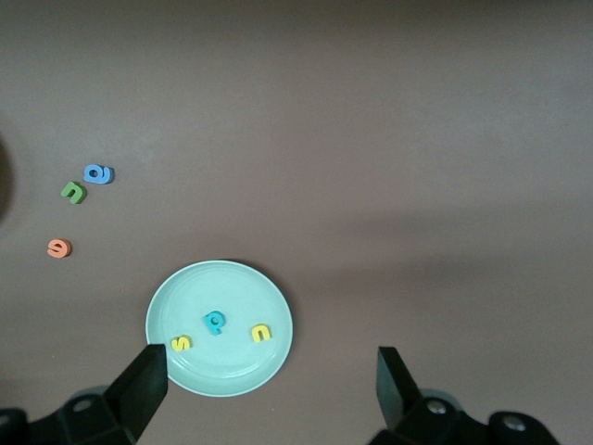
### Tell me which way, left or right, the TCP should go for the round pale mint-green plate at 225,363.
Left.

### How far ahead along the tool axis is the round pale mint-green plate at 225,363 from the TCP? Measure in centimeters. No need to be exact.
~34 centimeters.

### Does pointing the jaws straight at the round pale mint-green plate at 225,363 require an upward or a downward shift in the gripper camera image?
Down.

